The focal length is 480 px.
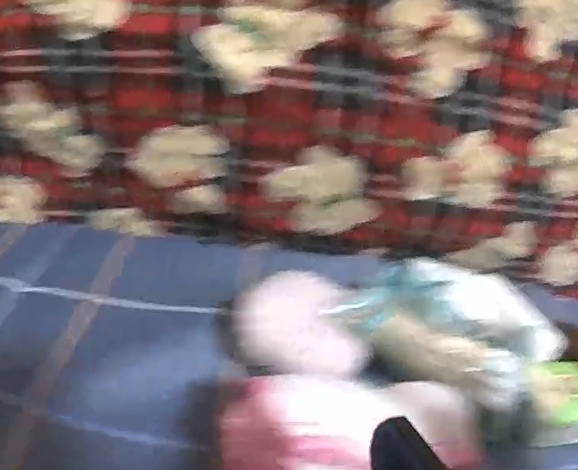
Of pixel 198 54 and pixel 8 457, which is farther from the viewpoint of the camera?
pixel 198 54

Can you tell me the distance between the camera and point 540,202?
1.144ft

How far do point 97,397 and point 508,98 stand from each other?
0.315 metres

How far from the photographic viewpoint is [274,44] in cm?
27.1

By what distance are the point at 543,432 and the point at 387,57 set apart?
0.766 feet

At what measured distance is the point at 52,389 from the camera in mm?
201

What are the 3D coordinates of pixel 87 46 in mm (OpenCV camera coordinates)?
(-116, -119, 258)

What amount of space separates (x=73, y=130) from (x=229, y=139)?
10.7 centimetres

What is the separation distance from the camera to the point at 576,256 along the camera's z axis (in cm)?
38.7

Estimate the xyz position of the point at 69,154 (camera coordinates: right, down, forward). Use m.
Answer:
(-0.153, -0.060, 0.310)

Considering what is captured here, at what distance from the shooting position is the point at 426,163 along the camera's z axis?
0.322 m

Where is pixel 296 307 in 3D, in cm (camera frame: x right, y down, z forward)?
(0.4, 3.7, 24.9)

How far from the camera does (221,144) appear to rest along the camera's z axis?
1.003ft

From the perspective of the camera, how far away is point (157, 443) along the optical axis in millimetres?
190

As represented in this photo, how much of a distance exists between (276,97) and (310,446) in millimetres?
206

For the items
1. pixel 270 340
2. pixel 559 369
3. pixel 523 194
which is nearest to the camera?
pixel 270 340

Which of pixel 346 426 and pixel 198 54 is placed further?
pixel 198 54

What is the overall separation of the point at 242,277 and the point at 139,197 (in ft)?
0.319

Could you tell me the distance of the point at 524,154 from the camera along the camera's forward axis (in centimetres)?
32.3

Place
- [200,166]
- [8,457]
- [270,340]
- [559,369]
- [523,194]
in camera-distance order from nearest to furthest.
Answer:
[8,457] → [270,340] → [559,369] → [200,166] → [523,194]

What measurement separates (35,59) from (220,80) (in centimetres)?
11.9

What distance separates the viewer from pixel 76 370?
21.7cm

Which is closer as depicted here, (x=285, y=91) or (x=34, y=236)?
(x=285, y=91)
